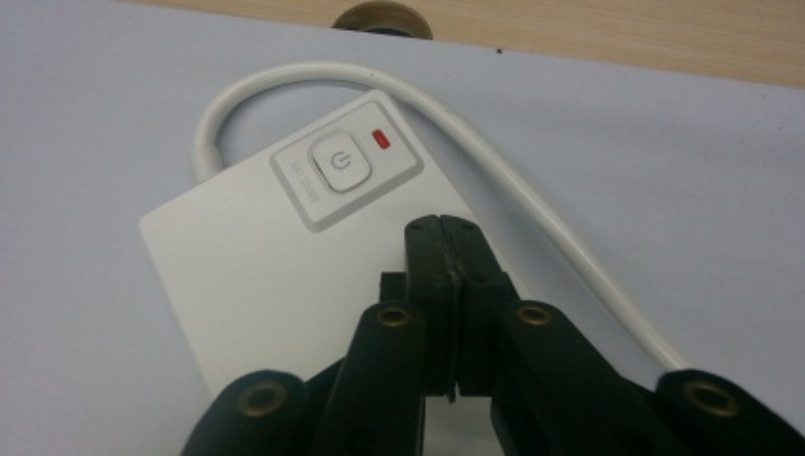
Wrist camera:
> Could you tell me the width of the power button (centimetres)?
1.3
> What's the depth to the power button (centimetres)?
12.0
